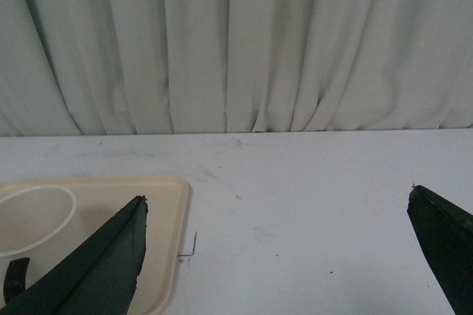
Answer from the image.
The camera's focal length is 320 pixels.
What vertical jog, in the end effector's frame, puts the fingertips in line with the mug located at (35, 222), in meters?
0.219 meters down.
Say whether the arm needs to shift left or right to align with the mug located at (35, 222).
Left.
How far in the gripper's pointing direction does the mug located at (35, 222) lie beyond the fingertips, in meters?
0.191 meters.
